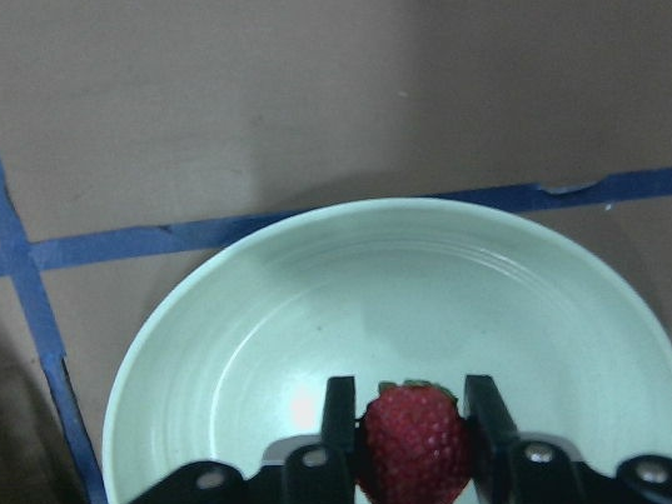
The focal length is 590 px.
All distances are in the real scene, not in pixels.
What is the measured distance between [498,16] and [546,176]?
5.2 cm

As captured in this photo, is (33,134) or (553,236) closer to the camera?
(553,236)

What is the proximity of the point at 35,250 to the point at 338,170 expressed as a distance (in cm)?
10.5

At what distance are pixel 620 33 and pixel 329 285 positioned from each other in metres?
0.120

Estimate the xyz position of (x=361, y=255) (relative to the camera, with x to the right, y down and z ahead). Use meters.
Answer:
(0.008, 0.001, 0.189)

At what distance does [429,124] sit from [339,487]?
0.398ft

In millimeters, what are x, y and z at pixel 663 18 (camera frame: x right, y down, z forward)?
(100, -72, 175)

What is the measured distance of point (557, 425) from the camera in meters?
0.210

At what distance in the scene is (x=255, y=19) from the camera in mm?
179

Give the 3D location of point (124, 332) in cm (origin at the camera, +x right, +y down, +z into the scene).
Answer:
(-7.4, 2.8, 21.0)

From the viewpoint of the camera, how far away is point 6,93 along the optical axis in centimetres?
18.7

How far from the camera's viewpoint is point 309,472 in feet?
0.345

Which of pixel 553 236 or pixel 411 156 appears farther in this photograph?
pixel 411 156

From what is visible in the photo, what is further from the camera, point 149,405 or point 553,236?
point 149,405

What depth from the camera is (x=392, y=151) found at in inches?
7.43

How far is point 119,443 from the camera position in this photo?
19.8cm

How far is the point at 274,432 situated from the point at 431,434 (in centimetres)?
9.0

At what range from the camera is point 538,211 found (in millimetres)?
193

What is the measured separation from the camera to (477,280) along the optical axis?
19.2cm

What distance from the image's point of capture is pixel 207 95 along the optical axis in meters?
0.185

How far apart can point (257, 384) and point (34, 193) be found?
0.317 ft
